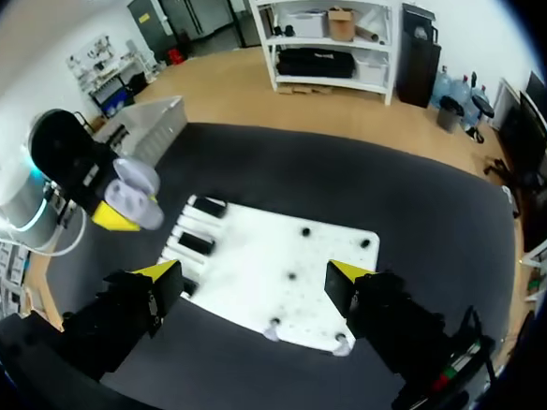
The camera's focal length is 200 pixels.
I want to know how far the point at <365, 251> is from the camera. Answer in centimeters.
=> Roughly 23.1 centimeters from the viewpoint.
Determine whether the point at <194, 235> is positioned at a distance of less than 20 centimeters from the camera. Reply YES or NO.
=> NO
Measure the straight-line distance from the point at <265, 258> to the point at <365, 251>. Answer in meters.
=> Approximately 0.130 meters.
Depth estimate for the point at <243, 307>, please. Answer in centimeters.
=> Close to 22.2 centimeters.
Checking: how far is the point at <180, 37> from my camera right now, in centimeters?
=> Its depth is about 258.8 centimeters.
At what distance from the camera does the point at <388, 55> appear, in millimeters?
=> Approximately 1141 millimeters.
